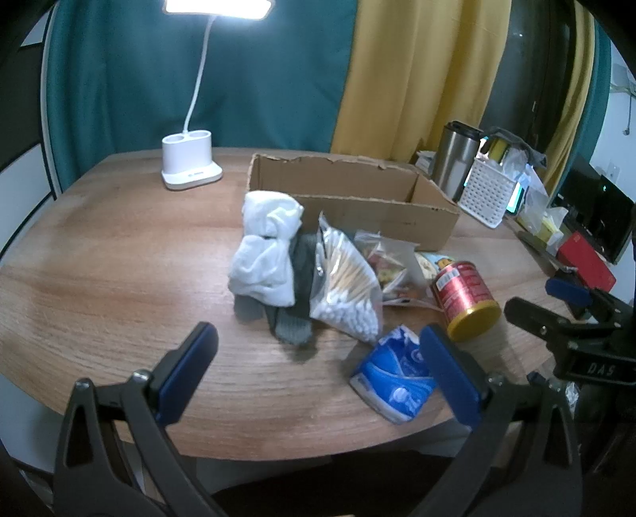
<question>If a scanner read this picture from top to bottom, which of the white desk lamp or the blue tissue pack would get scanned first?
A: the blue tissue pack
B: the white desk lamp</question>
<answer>B</answer>
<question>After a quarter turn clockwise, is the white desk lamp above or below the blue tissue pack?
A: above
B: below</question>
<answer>A</answer>
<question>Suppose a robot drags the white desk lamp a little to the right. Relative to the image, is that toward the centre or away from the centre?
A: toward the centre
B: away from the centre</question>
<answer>A</answer>
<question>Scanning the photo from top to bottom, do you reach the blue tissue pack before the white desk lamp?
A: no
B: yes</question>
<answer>A</answer>
